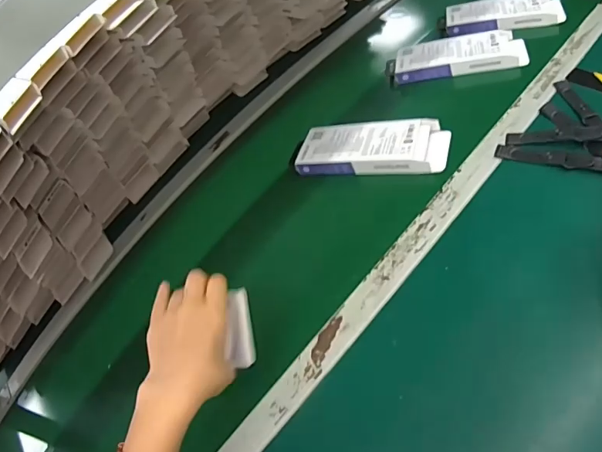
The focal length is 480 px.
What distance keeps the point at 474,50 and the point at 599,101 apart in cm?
22.1

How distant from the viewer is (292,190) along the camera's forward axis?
68.7cm

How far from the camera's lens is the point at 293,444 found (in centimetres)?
46.3

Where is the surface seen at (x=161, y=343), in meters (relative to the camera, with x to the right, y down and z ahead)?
(-0.115, 0.092, 0.367)

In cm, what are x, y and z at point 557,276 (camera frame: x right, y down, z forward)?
(26.4, 5.1, 43.9)

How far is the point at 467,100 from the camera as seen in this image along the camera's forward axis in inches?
25.36

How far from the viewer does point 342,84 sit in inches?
31.67

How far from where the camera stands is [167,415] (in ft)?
1.049

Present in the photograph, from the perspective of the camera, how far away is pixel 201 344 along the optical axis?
1.176 feet

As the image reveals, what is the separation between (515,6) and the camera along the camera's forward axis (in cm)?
69.4

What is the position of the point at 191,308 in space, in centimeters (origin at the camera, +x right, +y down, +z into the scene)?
(-9.5, 6.9, 39.6)

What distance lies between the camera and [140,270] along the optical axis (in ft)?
2.511

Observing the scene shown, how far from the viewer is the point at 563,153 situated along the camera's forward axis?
496mm
